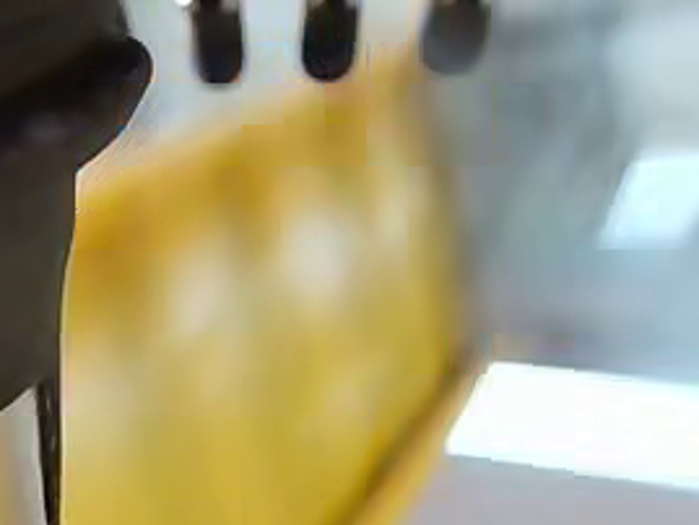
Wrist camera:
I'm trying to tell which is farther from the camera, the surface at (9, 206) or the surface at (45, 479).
the surface at (45, 479)
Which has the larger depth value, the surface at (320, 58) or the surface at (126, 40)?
the surface at (320, 58)
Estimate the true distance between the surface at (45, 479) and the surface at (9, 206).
3.9 cm
